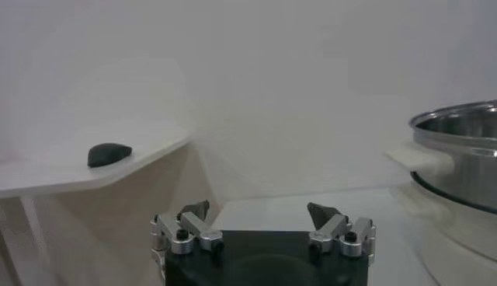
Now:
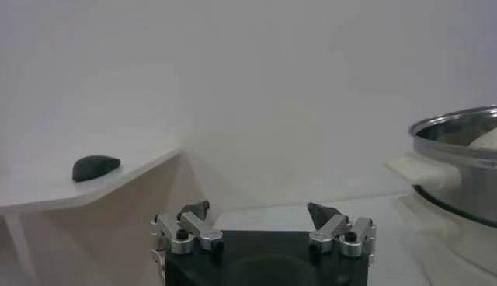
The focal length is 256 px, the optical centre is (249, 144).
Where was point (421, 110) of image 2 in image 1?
[423, 105]
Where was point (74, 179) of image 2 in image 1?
[90, 165]
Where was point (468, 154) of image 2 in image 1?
[463, 143]
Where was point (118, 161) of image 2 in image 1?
[130, 149]
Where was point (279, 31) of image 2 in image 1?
[286, 25]
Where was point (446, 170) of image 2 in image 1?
[441, 158]
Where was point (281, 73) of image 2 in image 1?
[287, 66]
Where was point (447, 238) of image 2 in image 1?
[441, 222]
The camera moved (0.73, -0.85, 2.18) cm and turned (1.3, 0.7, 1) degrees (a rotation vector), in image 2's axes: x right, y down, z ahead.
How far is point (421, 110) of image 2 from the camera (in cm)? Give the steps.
Same point in image 1: (423, 105)
Lens distortion: small
Corrected for the turn = (423, 105) rotated by (-1.3, -0.7, -1) degrees = (417, 108)
Disparity in x = 417 − 421 = -4 px, too small to triangulate
Depth by eye ≈ 59.6 cm
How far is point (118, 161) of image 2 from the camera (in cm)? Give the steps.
Same point in image 1: (130, 149)
Lens distortion: small
Corrected for the turn = (130, 149) rotated by (-1.3, -0.7, -1) degrees = (126, 157)
Disparity in x = 126 − 118 = 8 px, too small to triangulate
Depth by eye ≈ 56.1 cm
